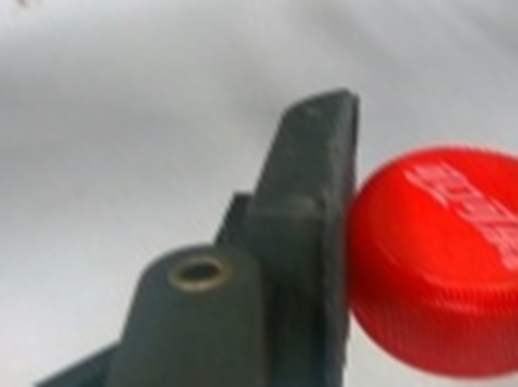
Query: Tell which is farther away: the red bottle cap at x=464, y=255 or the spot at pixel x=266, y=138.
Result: The spot at pixel x=266, y=138
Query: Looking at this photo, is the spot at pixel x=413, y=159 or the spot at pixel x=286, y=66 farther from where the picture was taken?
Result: The spot at pixel x=286, y=66
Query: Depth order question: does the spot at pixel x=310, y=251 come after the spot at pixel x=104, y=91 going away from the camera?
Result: No
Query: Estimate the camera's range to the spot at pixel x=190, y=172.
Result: 0.227 metres
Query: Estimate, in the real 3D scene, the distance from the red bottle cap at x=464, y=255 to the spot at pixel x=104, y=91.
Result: 0.192 metres
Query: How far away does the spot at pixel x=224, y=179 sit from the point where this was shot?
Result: 0.223 metres
